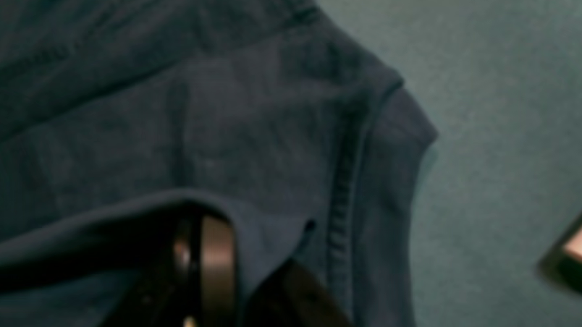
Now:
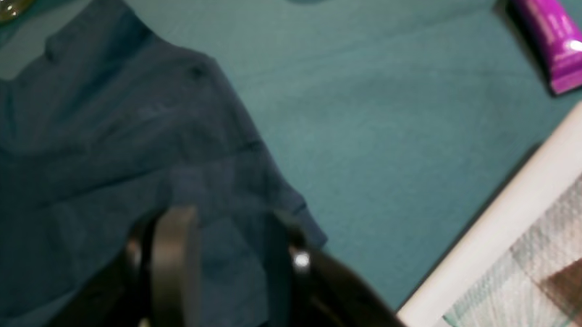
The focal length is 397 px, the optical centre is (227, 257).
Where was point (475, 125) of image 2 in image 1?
out of view
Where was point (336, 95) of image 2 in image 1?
out of view
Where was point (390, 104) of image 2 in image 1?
out of view
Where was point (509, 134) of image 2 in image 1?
out of view
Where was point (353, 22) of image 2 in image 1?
out of view
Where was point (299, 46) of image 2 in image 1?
out of view
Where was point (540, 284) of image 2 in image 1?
out of view
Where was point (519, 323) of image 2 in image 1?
out of view
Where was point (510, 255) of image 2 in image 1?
out of view
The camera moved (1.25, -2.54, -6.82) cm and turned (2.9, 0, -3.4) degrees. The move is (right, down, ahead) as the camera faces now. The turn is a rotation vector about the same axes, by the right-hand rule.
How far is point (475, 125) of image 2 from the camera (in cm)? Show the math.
In image 1: out of view, so can't triangulate
Depth: about 20.5 cm
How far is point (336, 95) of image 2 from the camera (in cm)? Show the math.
In image 1: out of view, so can't triangulate
Depth: about 24.0 cm
